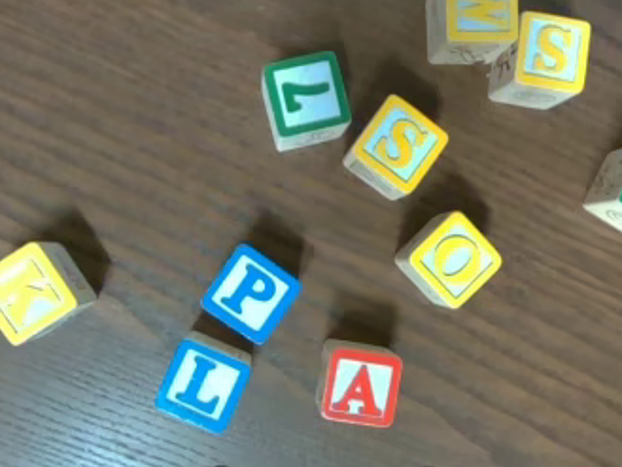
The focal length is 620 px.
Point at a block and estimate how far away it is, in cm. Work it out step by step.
Location: (34, 292)
Edges: (10, 256), (56, 325)
Apparent size = sqrt((56 - 10)^2 + (325 - 256)^2) = 83 px
Real size ≈ 3.2 cm
Distance from the camera = focal length * real size / apparent size = 620 * 3.2 / 83 = 23.9 cm
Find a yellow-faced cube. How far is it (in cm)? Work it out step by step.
Location: (450, 259)
Edges: (421, 232), (478, 289)
Apparent size = sqrt((478 - 421)^2 + (289 - 232)^2) = 81 px
Real size ≈ 3.3 cm
Distance from the camera = focal length * real size / apparent size = 620 * 3.3 / 81 = 25.3 cm
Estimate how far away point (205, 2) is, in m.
0.266
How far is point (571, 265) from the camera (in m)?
0.286
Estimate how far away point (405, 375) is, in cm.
28.1
